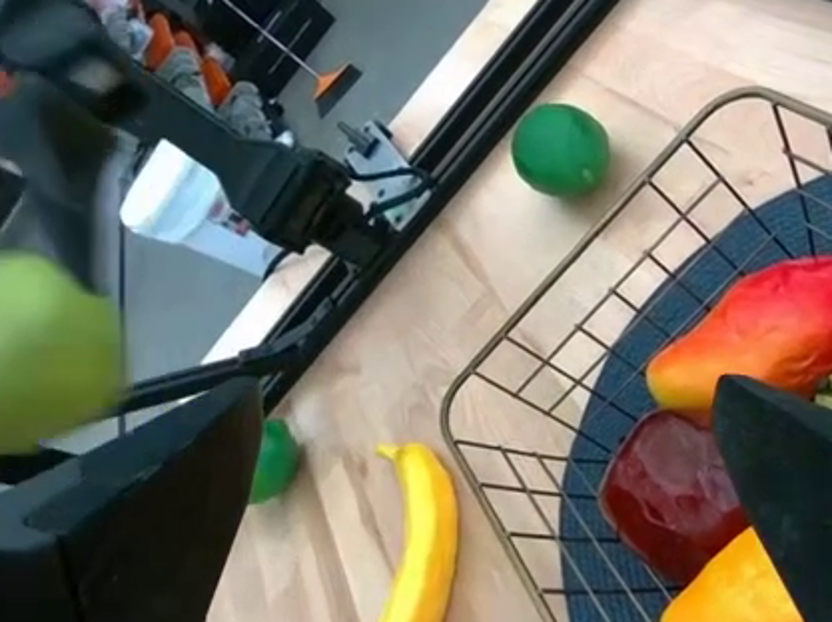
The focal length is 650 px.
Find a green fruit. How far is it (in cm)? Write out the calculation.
Position in the image: (561, 150)
Edges: (511, 150), (609, 150)
Span in the image = 609 - 511 = 98 px
Actual span ≈ 7.1 cm
Distance = focal length * actual span / span in the image = 650 * 7.1 / 98 = 47.1 cm
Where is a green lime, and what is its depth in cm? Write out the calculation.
Position in the image: (282, 453)
Edges: (270, 496), (285, 424)
Span in the image = sqrt((285 - 270)^2 + (496 - 424)^2) = 74 px
Actual span ≈ 6.5 cm
Distance = focal length * actual span / span in the image = 650 * 6.5 / 74 = 57.1 cm
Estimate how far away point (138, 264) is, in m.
3.97
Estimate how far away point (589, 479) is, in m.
0.40
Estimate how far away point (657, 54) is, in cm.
50.4
